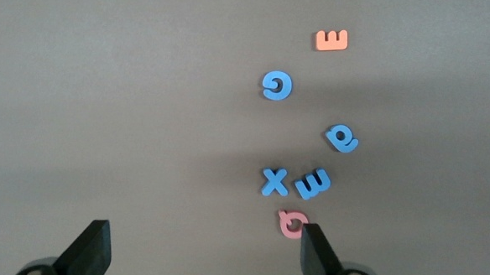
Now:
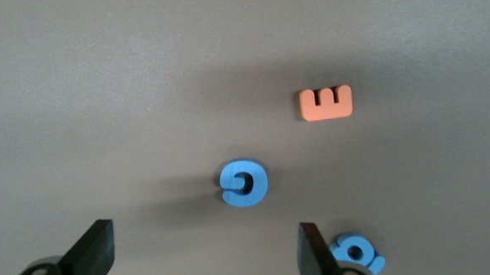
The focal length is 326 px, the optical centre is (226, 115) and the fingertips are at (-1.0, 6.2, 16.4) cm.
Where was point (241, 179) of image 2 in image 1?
[276, 82]
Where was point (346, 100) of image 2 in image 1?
[343, 39]
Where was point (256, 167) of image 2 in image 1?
[286, 76]
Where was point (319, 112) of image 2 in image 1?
[327, 45]
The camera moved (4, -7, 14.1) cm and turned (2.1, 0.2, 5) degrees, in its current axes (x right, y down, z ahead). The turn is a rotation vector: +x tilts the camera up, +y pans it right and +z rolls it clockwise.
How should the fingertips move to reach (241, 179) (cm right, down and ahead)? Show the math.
Match in image 1: (276, 82)
Lens distortion: small
Corrected for the turn = (276, 82) rotated by (-2.1, -0.2, -5) degrees = (272, 90)
Shift in y = 90 − 179 = -89 px
Pixels from centre = 90 − 115 = -25 px
Depth = (focal length × move down − pixels from centre × move ahead) / shift = (326 × (-7) − (-25) × 14.1) / (-89) = (-2282 − (-352.5)) / (-89) = -1929.5 / (-89) = 21.7 cm
Right of the camera = (x − centre x) × depth / focal length = (241 − 226) × 21.7 / 326 = 1.0 cm
Down from the camera = (y − centre y) × depth / focal length = (179 − 115) × 21.7 / 326 = 4.3 cm
From the fingertips = (right, down, depth) − fingertips = (1.0, 4.3, 21.7) − (-1.0, 6.2, 16.4) = (2.0, -1.9, 5.3) cm
Would closing now pinch that exact spot? no
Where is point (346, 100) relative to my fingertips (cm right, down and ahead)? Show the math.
Match in image 1: (343, 39)
Lens distortion: small
Corrected for the turn = (343, 39) rotated by (-2.1, -0.2, -5) degrees = (334, 42)
Shift in y = 42 − 100 = -58 px
Pixels from centre = 42 − 115 = -73 px
Depth = (focal length × move down − pixels from centre × move ahead) / shift = (326 × (-7) − (-73) × 14.1) / (-58) = (-2282 − (-1029.3)) / (-58) = -1252.7 / (-58) = 21.6 cm
Right of the camera = (x − centre x) × depth / focal length = (346 − 226) × 21.6 / 326 = 8.0 cm
Down from the camera = (y − centre y) × depth / focal length = (100 − 115) × 21.6 / 326 = -1.0 cm
From the fingertips = (right, down, depth) − fingertips = (8.0, -1.0, 21.6) − (-1.0, 6.2, 16.4) = (9.0, -7.2, 5.2) cm
Would closing now pinch that exact spot? no
